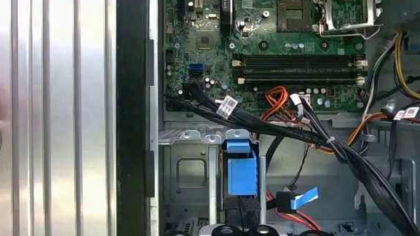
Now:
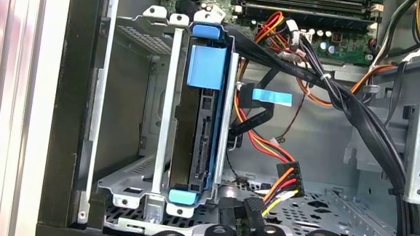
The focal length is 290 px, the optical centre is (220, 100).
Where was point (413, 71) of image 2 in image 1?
[404, 129]
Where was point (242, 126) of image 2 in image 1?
[270, 204]
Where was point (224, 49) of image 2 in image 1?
[254, 159]
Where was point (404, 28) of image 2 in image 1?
[385, 73]
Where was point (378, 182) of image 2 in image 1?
[386, 220]
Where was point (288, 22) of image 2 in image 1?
[292, 96]
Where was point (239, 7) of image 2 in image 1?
[242, 79]
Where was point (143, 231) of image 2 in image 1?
out of view
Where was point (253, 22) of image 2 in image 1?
[255, 89]
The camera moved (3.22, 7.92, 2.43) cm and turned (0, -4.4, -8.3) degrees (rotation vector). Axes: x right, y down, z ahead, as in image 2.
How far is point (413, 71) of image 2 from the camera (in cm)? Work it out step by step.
In image 1: (404, 129)
Lens distortion: small
Corrected for the turn = (404, 129) rotated by (0, 4.4, 8.3) degrees = (430, 160)
Parallax in y = 160 - 71 = 89 px
Pixels from centre = 160 - 100 = 60 px
Depth = (focal length * move down - pixels from centre * move ahead) / parallax = (290 * 7.92 - 60 * 2.43) / 89 = (2296.8 - 145.8) / 89 = 2151 / 89 = 24.2 cm
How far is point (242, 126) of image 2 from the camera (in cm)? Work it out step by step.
In image 1: (270, 204)
Lens distortion: small
Corrected for the turn = (270, 204) rotated by (0, 4.4, 8.3) degrees = (277, 213)
Parallax in y = 213 - 126 = 87 px
Pixels from centre = 213 - 100 = 113 px
Depth = (focal length * move down - pixels from centre * move ahead) / parallax = (290 * 7.92 - 113 * 2.43) / 87 = (2296.8 - 274.59) / 87 = 2022.21 / 87 = 23.2 cm
